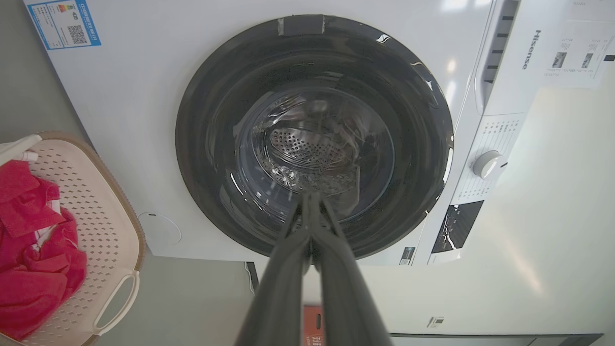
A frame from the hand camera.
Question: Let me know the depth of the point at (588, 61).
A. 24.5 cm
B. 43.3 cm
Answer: B. 43.3 cm

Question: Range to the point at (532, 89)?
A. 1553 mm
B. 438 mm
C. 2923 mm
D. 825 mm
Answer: B. 438 mm

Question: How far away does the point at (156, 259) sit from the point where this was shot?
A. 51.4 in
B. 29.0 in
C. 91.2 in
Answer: B. 29.0 in

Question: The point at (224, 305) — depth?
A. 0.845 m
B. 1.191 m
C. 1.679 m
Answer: B. 1.191 m

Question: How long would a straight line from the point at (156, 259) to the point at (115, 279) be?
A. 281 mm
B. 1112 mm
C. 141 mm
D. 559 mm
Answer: A. 281 mm

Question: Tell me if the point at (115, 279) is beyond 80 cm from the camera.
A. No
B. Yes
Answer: A. No

